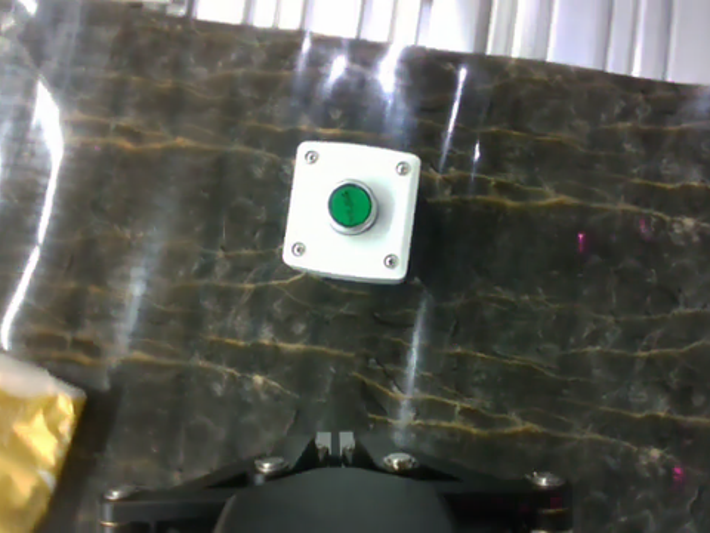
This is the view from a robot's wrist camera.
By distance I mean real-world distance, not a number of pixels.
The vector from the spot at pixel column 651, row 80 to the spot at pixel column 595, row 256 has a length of one hundred twenty-two millimetres.
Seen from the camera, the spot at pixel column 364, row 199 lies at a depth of three hundred fifty-four millimetres.
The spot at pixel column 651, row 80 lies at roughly four hundred forty millimetres from the camera.
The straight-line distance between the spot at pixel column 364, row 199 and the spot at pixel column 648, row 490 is two hundred fifty-seven millimetres.
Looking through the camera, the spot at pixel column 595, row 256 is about four hundred thirty-one millimetres away.
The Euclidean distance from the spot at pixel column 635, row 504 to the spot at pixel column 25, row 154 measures four hundred fifty-four millimetres.
